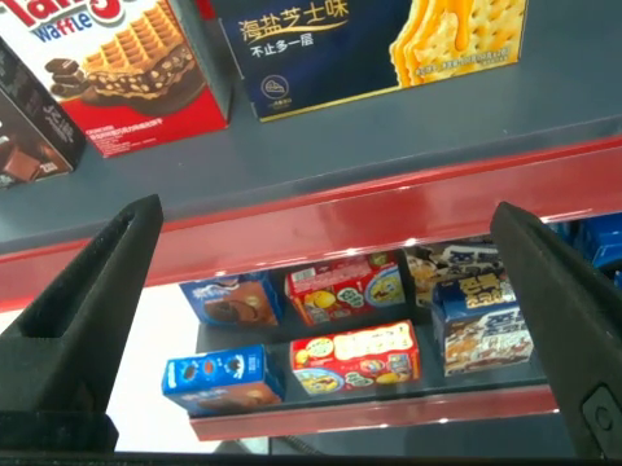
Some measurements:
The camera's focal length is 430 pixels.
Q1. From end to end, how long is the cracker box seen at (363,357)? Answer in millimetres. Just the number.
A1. 145

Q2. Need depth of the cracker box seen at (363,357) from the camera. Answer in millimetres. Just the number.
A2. 483

